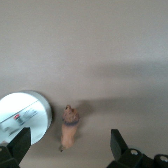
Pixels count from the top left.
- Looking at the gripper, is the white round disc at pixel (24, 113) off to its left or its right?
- Left.
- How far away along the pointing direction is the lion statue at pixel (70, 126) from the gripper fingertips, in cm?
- 8.4 cm.
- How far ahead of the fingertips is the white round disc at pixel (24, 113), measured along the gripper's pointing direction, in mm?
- 126 mm.
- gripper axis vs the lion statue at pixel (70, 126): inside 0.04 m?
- Yes.
